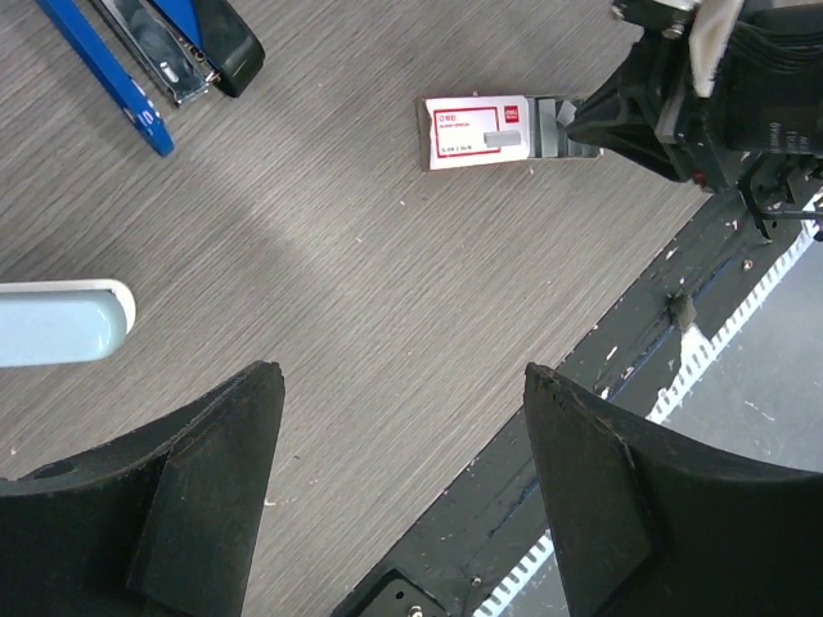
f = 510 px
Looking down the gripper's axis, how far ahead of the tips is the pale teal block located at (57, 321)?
0.043 meters
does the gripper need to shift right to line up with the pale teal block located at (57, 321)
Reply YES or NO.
NO
